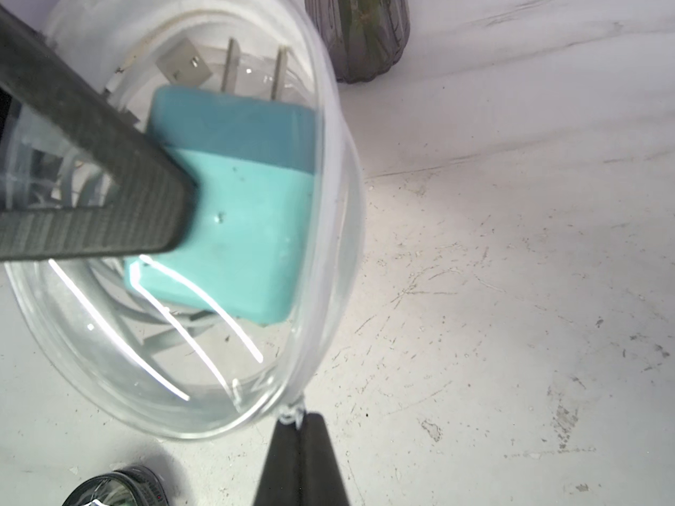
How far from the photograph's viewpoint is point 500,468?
0.865 feet

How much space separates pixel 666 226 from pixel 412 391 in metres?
0.22

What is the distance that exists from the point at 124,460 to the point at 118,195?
1.052 feet

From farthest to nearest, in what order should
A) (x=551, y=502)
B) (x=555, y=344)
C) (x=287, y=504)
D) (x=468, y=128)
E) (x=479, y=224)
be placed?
(x=468, y=128)
(x=479, y=224)
(x=555, y=344)
(x=551, y=502)
(x=287, y=504)

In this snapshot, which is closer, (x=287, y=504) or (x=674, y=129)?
(x=287, y=504)

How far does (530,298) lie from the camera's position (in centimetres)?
29.3

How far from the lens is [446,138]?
0.34m

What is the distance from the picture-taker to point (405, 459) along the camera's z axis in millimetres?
272

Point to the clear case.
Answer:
[135, 362]

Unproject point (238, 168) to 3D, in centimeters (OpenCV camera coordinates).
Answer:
(-2.2, -1.7, 7.5)

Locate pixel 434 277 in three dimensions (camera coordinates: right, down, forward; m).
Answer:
(0.077, 0.018, 0.308)

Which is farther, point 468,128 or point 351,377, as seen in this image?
point 468,128

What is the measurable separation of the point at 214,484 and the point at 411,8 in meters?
0.48

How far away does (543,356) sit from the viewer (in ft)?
0.92

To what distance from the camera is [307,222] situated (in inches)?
3.14

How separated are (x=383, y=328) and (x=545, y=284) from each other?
125mm

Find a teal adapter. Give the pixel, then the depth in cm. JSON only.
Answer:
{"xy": [251, 229], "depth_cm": 7.6}

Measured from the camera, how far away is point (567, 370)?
276mm

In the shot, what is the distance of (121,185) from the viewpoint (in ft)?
0.22
